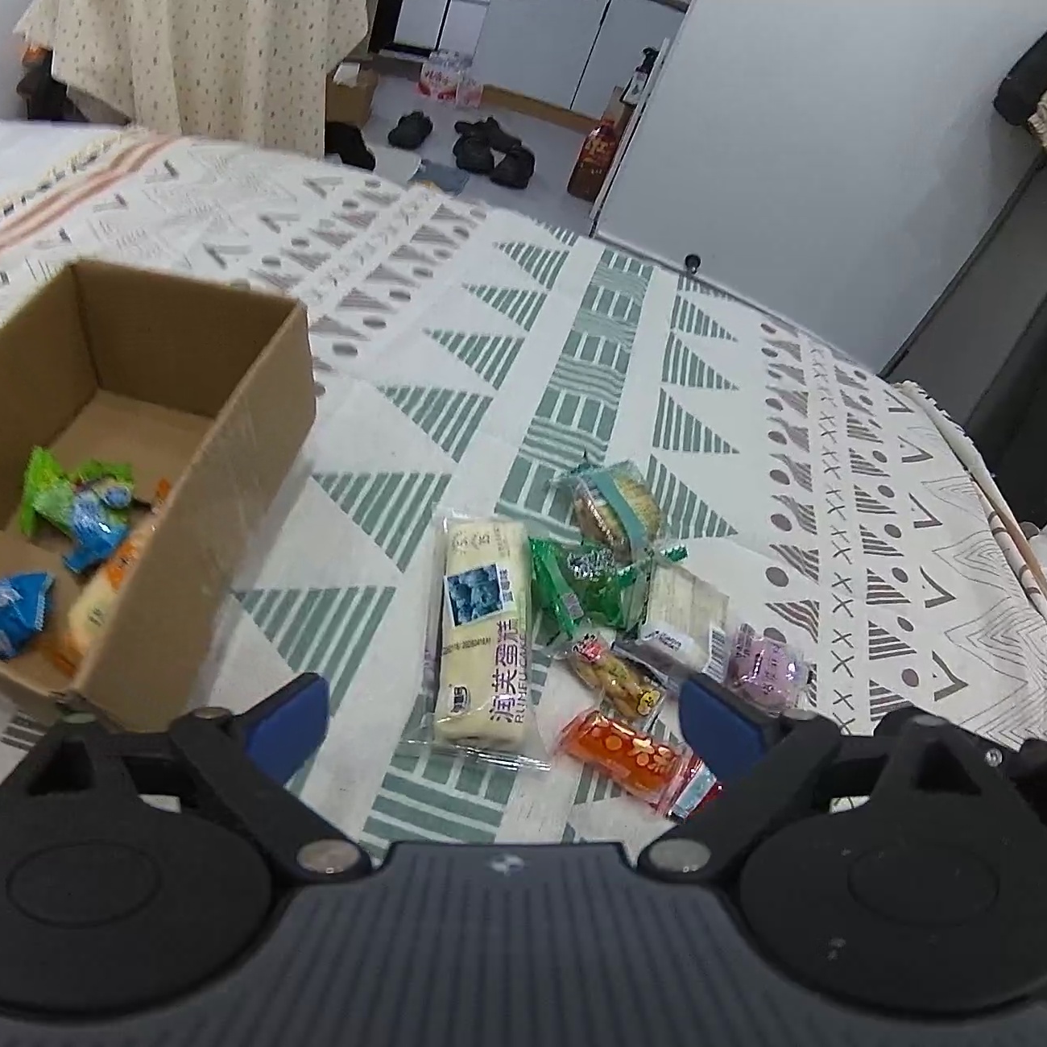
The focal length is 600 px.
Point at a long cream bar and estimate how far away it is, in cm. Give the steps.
Pixel: (483, 629)
Opposite edges: (440, 632), (529, 636)
Size in pixels = sqrt((529 - 440)**2 + (636 - 632)**2) = 89 px
Physical size ~ 4.1 cm
Distance from the camera = focal length * physical size / size in pixels = 600 * 4.1 / 89 = 27.6 cm
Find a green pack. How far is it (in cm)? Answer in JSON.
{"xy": [584, 589], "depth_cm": 28.9}
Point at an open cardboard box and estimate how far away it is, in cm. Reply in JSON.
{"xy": [246, 452], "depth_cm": 22.3}
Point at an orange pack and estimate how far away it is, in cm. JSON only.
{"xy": [624, 750], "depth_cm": 24.8}
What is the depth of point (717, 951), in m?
0.04
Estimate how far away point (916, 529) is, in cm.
43.1
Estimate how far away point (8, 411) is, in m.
0.22
